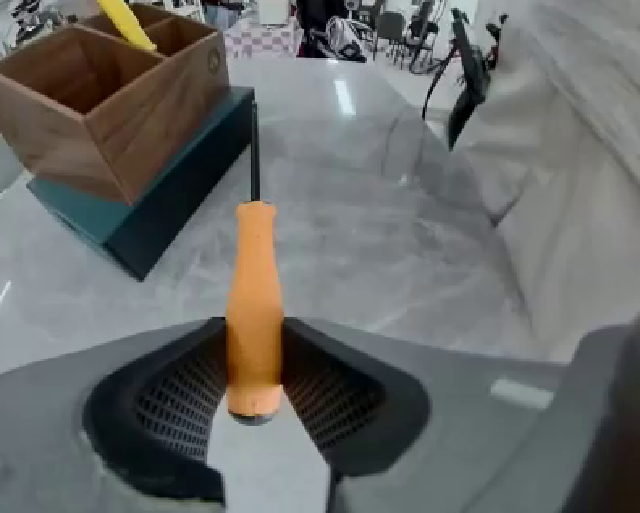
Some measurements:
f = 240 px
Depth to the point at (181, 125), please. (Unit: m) Approximately 0.163 m.
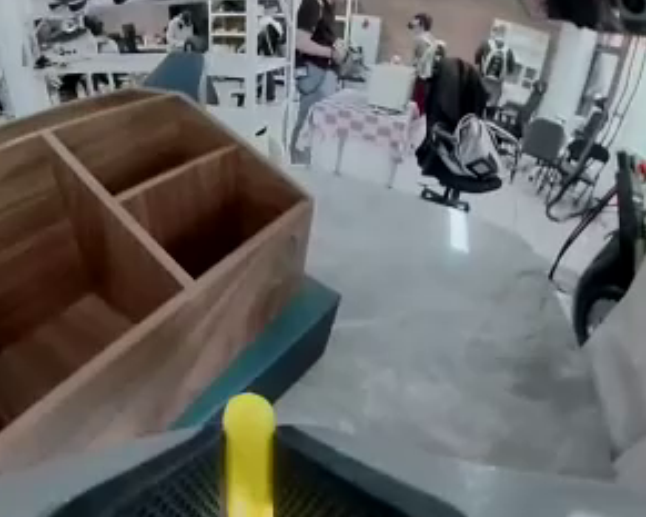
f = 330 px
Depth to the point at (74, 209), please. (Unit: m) Approximately 0.145 m.
